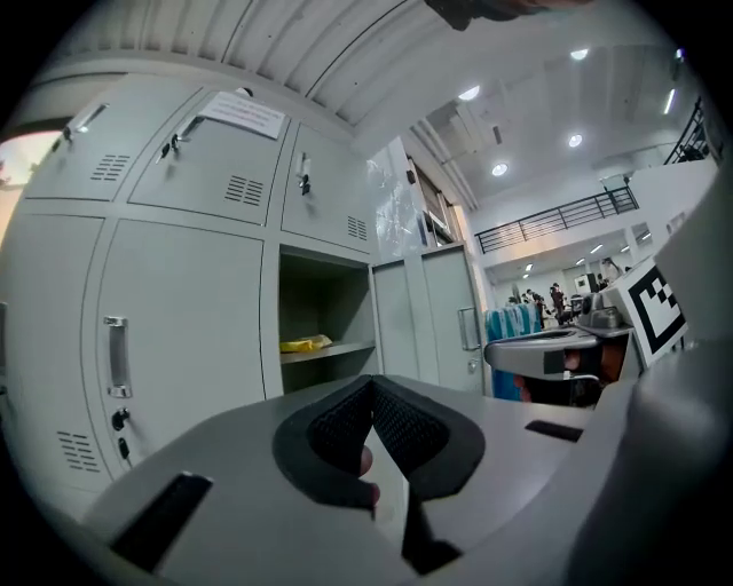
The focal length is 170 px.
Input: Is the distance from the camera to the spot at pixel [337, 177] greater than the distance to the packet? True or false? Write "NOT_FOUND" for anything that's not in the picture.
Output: True.
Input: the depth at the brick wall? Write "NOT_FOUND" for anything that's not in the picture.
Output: NOT_FOUND
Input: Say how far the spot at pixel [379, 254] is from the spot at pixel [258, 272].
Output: Just about 0.339 metres.
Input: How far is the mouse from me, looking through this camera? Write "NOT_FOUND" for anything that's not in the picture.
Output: NOT_FOUND
